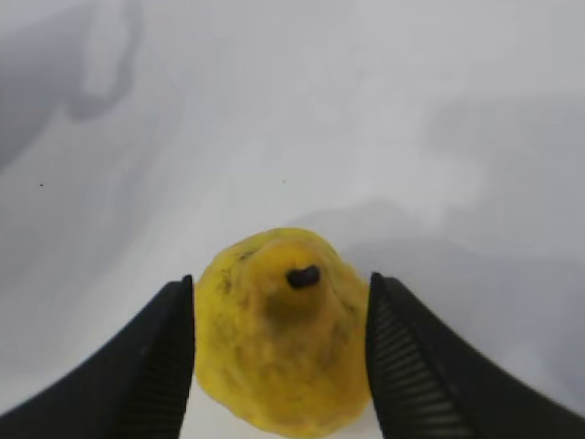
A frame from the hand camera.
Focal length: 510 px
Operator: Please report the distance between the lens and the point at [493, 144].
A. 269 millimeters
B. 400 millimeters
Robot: A
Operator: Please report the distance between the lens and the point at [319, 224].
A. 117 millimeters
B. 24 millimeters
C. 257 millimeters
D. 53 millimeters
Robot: C
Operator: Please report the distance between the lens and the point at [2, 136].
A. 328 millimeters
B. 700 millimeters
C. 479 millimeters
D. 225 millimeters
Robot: A
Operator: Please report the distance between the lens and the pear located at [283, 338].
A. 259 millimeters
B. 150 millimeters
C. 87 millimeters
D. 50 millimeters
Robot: B
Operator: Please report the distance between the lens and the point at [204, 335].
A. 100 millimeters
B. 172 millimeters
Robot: B
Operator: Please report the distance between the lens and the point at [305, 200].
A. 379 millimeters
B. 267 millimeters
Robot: B
